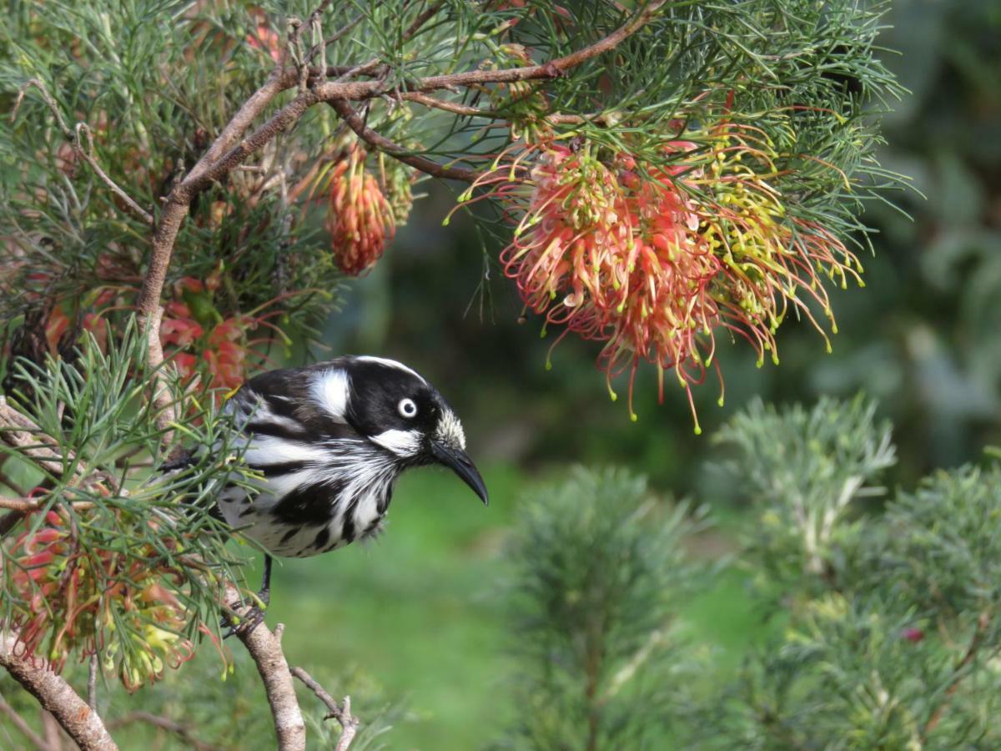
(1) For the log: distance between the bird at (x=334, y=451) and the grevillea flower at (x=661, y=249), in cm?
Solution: ~14.7 cm
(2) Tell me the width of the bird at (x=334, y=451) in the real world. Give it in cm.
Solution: I'd say 5.7 cm.
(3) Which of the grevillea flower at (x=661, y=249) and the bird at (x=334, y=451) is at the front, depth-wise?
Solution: The grevillea flower is nearer.
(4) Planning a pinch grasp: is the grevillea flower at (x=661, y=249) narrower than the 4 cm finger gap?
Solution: no
